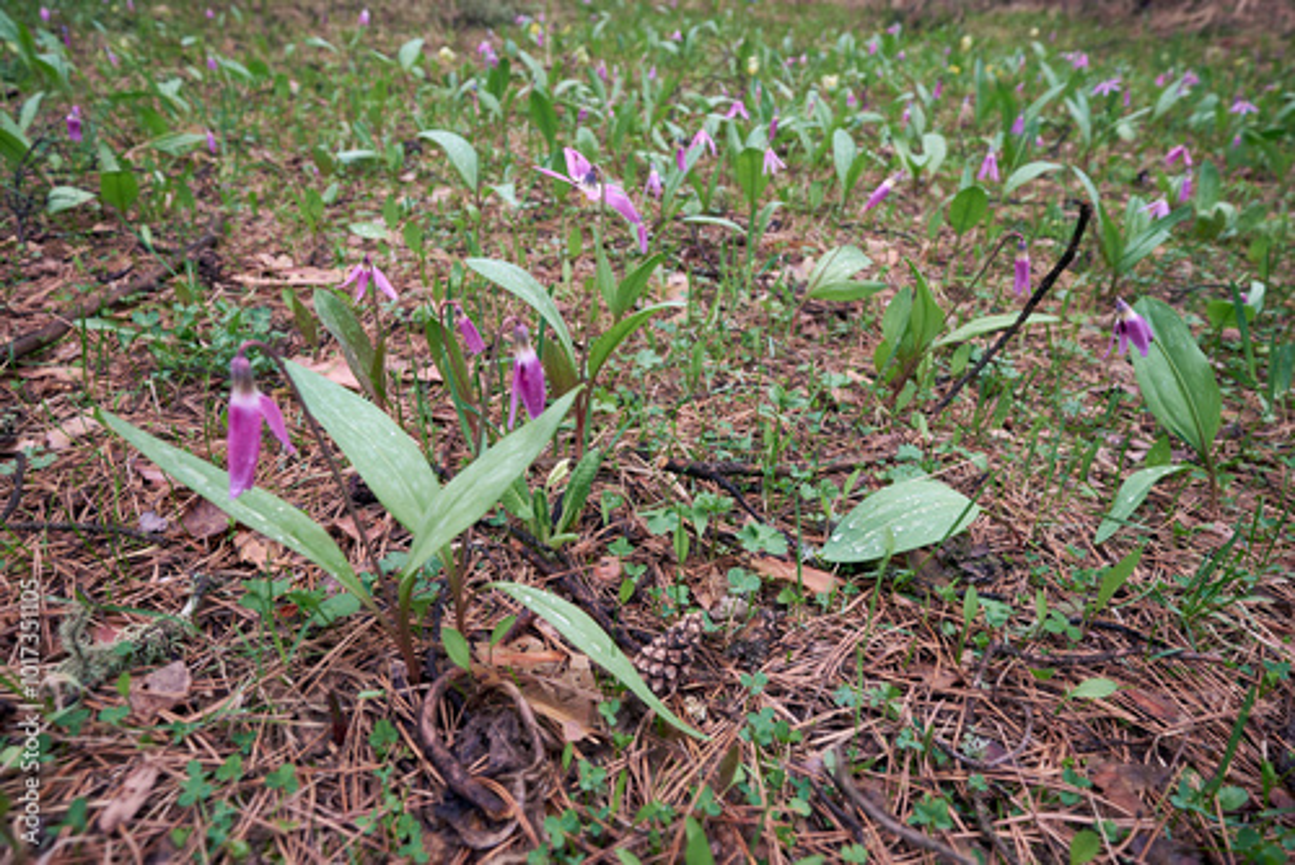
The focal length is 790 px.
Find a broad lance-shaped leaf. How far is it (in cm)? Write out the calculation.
Pixel: (247, 506)
Edge pixels: (97, 413), (376, 607)
Apparent size = sqrt((376 - 97)^2 + (607 - 413)^2) = 340 px
Real size ≈ 12.8 cm
Distance = focal length * real size / apparent size = 790 * 12.8 / 340 = 29.7 cm
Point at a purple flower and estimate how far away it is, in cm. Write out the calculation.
Pixel: (249, 426)
Edge pixels: (242, 350), (247, 490)
Apparent size = sqrt((247 - 242)^2 + (490 - 350)^2) = 140 px
Real size ≈ 4.8 cm
Distance = focal length * real size / apparent size = 790 * 4.8 / 140 = 27.1 cm
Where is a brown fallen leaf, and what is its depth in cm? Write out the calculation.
Pixel: (791, 576)
Edge pixels: (754, 563), (840, 584)
Apparent size = sqrt((840 - 754)^2 + (584 - 563)^2) = 89 px
Real size ≈ 4.3 cm
Distance = focal length * real size / apparent size = 790 * 4.3 / 89 = 38.2 cm
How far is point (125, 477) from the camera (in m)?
0.409
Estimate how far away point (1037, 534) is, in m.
0.424
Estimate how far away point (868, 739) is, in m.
0.318
